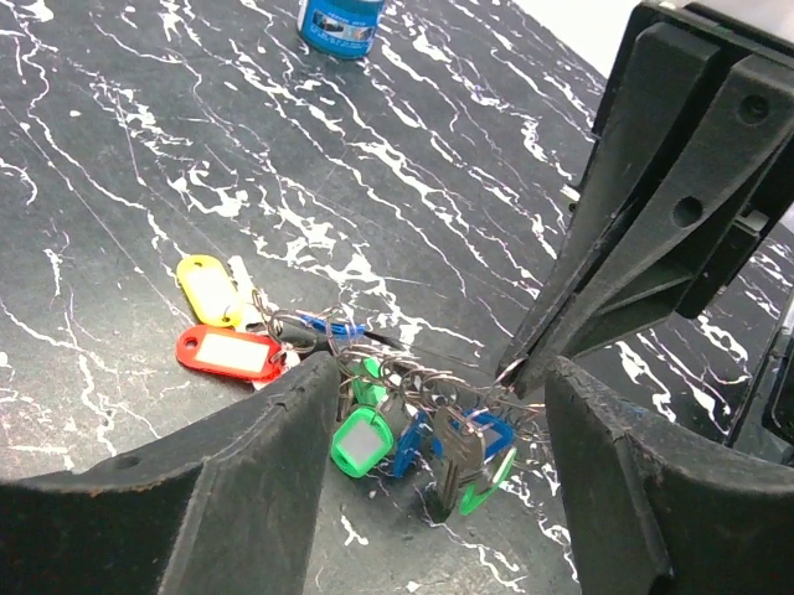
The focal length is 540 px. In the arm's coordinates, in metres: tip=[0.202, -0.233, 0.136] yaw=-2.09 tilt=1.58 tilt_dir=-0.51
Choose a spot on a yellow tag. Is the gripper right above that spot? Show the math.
Yellow tag: at (204, 278)
Spot straight below the gripper: (331, 510)
Error right in the picture ~ -0.083 m
Error up in the picture ~ 0.105 m
Picture right, in the arm's axes = (cos(yaw), sin(yaw)) = (cos(-2.09), sin(-2.09)) = (-0.496, -0.868)
Picture up, in the arm's axes = (-sin(yaw), cos(yaw)) = (0.868, -0.496)
Move = error right * picture right + error up * picture up = -0.083 * (-0.496, -0.868) + 0.105 * (0.868, -0.496) = (0.132, 0.020) m
Goal = tip + move = (0.202, -0.233) + (0.132, 0.020) = (0.334, -0.213) m
Distance to move = sqrt(0.132**2 + 0.020**2) = 0.134 m
Lined up (within 0.02 m)? 0.134 >= 0.02, so no
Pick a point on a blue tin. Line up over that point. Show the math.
Blue tin: at (339, 25)
Spot straight below the gripper: (331, 510)
Error right in the picture ~ -0.056 m
Error up in the picture ~ 0.364 m
Picture right, in the arm's axes = (cos(yaw), sin(yaw)) = (cos(-2.09), sin(-2.09)) = (-0.496, -0.868)
Picture up, in the arm's axes = (-sin(yaw), cos(yaw)) = (0.868, -0.496)
Move = error right * picture right + error up * picture up = -0.056 * (-0.496, -0.868) + 0.364 * (0.868, -0.496) = (0.344, -0.132) m
Goal = tip + move = (0.202, -0.233) + (0.344, -0.132) = (0.546, -0.365) m
Distance to move = sqrt(0.344**2 + (-0.132)**2) = 0.368 m
Lined up before the move (within 0.02 m)? 0.368 >= 0.02, so no
